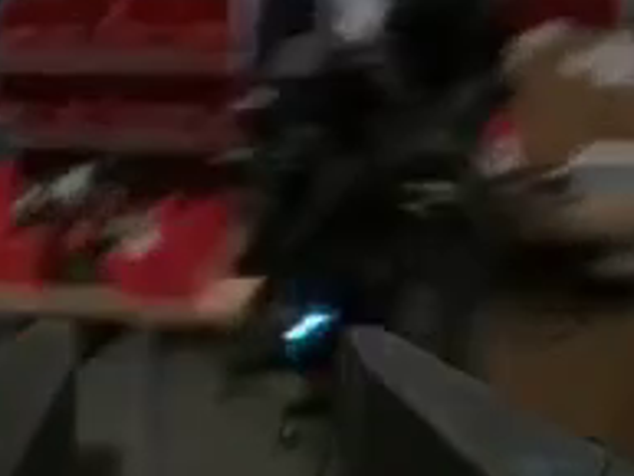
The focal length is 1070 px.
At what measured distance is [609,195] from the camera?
2387 millimetres

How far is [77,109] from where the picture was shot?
4.274 meters

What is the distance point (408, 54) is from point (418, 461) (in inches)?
20.72

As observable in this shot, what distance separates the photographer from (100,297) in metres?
2.289

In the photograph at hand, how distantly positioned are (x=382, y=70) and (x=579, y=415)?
1952 millimetres

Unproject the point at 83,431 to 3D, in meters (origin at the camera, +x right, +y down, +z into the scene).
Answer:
(-0.802, 0.665, 3.593)

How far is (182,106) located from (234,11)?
46.0 centimetres

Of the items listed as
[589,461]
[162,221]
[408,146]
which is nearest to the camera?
[589,461]

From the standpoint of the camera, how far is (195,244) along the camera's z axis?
237.3cm

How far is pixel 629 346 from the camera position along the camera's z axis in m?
2.412

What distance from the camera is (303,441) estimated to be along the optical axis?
3571 millimetres

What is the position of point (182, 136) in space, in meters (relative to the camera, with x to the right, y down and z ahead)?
(-0.549, -0.409, 4.250)

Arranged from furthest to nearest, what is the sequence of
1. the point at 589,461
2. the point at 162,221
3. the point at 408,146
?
the point at 162,221
the point at 408,146
the point at 589,461

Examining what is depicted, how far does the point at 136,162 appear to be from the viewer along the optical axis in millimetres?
4100

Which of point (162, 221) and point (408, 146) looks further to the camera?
point (162, 221)

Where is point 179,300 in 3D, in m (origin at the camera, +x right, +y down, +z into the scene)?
(-0.303, 0.135, 2.295)

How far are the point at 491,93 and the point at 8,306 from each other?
1824 mm

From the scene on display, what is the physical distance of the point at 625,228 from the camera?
7.567ft

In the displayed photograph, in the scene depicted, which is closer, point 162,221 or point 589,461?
point 589,461

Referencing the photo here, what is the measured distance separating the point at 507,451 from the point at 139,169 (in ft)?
13.284

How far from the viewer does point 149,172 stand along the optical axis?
159.85 inches

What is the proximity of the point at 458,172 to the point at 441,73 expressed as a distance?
87mm
